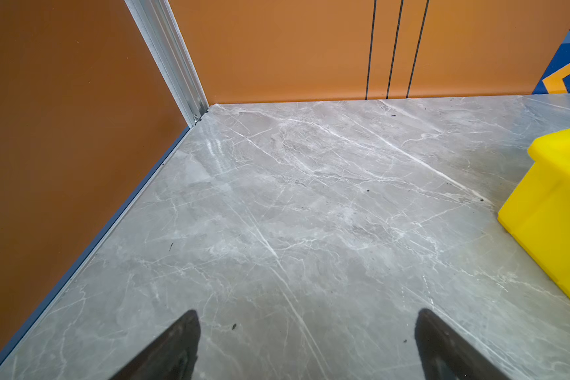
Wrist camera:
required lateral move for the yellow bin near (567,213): right
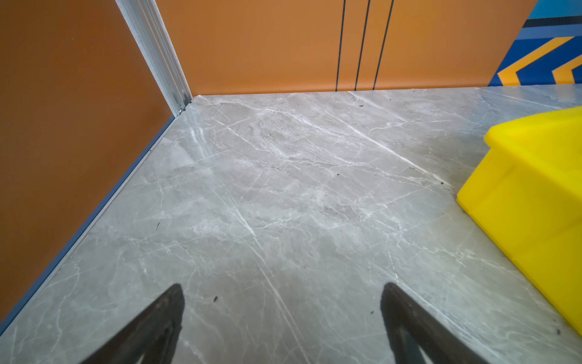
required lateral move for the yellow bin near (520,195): right
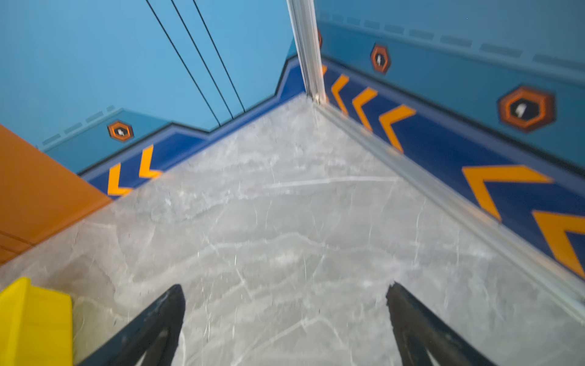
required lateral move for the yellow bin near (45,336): left
